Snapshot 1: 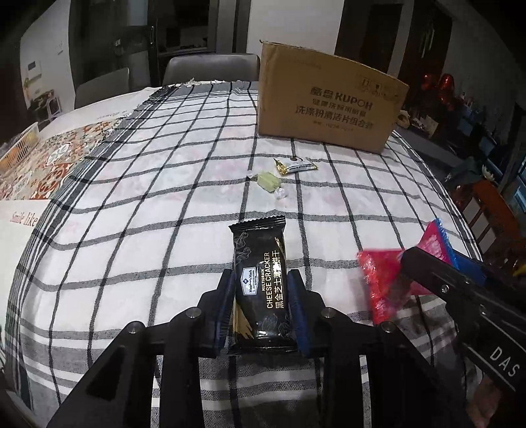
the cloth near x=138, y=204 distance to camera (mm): 193
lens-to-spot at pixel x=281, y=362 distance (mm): 116
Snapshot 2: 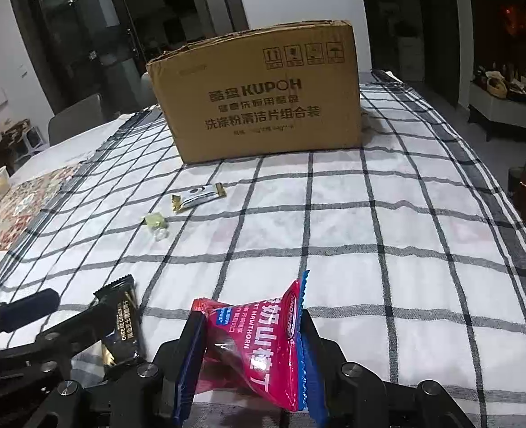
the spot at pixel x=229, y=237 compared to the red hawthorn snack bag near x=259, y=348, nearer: red hawthorn snack bag near x=259, y=348
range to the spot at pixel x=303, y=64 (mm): 258
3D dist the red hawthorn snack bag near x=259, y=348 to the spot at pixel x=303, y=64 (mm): 266
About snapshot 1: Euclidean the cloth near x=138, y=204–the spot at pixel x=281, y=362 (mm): 205
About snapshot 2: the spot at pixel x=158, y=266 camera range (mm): 232
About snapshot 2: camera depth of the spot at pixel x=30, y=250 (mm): 312
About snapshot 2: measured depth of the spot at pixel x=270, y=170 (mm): 314
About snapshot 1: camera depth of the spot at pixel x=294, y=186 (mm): 231
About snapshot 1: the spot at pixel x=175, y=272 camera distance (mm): 152
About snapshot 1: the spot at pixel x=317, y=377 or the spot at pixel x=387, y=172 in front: spot at pixel x=317, y=377
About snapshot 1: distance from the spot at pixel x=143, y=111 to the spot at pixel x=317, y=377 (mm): 572
